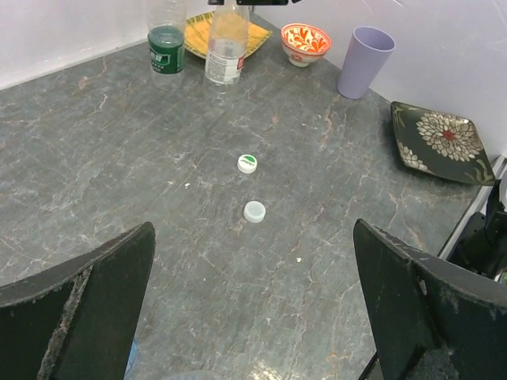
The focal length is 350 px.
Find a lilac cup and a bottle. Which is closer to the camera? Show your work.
Lilac cup: pixel (371, 46), depth ≈ 71.4 cm
Bottle: pixel (166, 5), depth ≈ 53.5 cm
Compare the depths: 53.5 < 71.4
Answer: bottle
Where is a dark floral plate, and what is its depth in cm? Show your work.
Location: (441, 145)
Edges: (395, 133), (487, 156)
Apparent size = √((487 − 395)² + (156 − 133)²) = 95 px
Actual size ≈ 19.4 cm
Depth = focal length × actual size / apparent size = 350 × 19.4 / 95 = 71.5 cm
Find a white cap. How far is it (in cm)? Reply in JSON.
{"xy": [254, 212], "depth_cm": 52.7}
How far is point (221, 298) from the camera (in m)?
0.447
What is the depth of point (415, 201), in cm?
61.4
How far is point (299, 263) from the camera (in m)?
0.498
